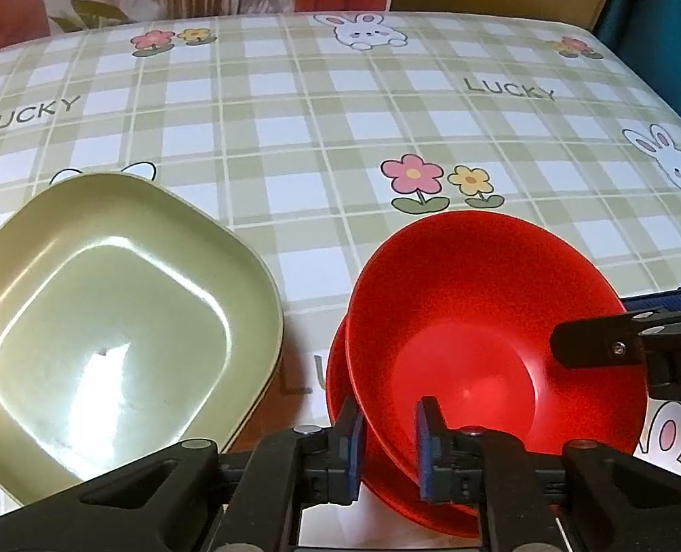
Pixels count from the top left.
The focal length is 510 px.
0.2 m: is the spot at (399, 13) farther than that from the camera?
yes
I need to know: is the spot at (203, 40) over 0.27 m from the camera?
yes
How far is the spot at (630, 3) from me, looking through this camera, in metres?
around 0.530 m
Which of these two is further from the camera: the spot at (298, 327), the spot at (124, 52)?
the spot at (124, 52)
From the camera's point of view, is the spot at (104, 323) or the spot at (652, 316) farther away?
the spot at (104, 323)
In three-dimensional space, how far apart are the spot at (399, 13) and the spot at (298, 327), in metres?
around 0.404 m
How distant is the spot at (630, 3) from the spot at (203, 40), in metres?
around 0.547 m
